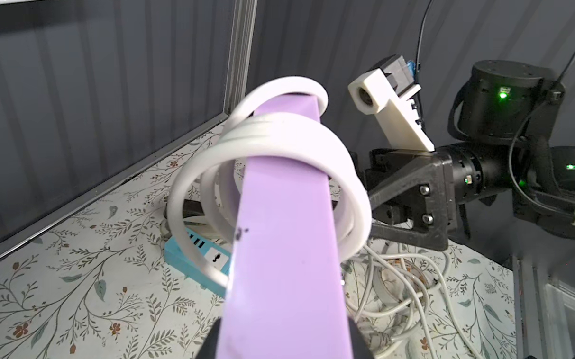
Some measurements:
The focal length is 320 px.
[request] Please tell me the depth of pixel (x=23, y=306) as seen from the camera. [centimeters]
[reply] 41.5 cm.
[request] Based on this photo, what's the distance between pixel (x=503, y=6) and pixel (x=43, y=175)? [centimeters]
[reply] 76.4 cm.
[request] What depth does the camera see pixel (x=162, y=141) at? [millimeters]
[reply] 699 mm.
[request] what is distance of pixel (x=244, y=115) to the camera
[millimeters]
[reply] 153 mm.
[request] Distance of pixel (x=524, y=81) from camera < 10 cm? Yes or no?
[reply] No.
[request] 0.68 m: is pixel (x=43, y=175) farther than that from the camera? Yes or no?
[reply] No.
